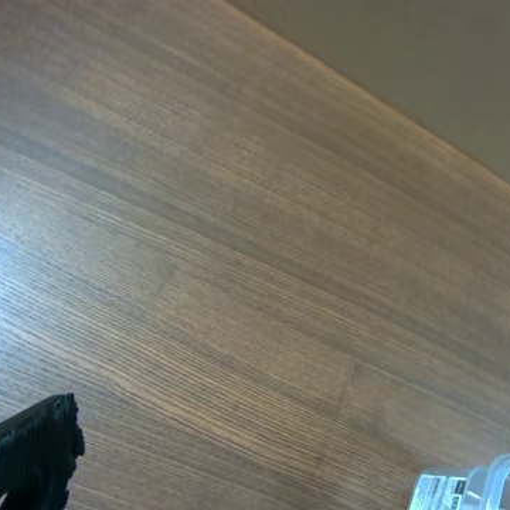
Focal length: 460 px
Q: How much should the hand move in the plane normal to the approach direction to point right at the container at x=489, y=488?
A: 0.114m right, 0.177m down
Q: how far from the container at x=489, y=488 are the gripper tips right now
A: 0.240m
